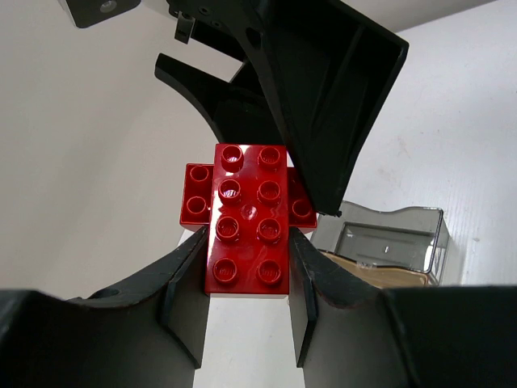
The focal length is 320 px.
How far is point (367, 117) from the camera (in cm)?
14.2
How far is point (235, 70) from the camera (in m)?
0.86
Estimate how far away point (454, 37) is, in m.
0.56
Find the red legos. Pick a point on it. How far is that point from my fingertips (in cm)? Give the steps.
Where the fingertips would meet: pixel (248, 233), depth: about 14.9 cm
Red legos: pixel (246, 219), depth: about 12.6 cm
Forward = object depth - fingertip depth = 12.6 - 14.9 = -2.3 cm
Right of the fingertips: about 0.0 cm
Down from the fingertips: about -0.8 cm
Total distance = sqrt(forward^2 + right^2 + down^2) = sqrt((-2.3)^2 + 0.0^2 + (-0.8)^2) = 2.4 cm
